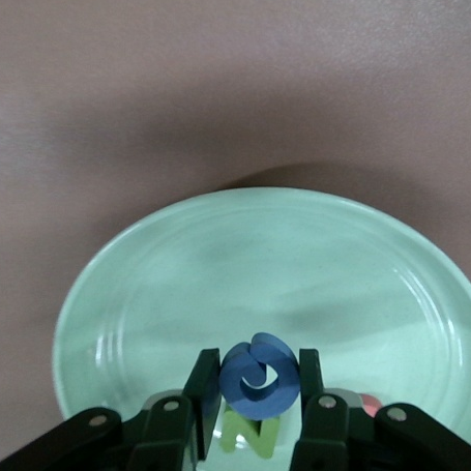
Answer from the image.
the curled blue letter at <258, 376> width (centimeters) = 3.1
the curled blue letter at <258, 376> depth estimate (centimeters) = 14.5
